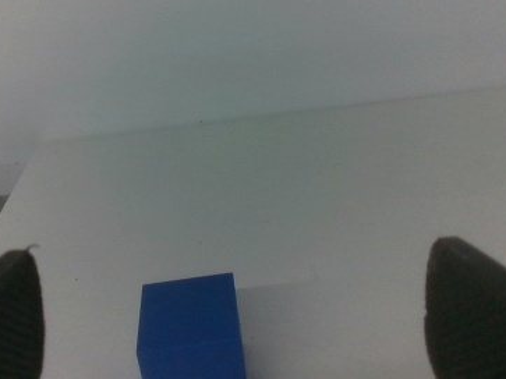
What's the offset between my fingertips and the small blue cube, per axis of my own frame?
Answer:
1.5 cm to the left, 13.5 cm down and 15.3 cm forward
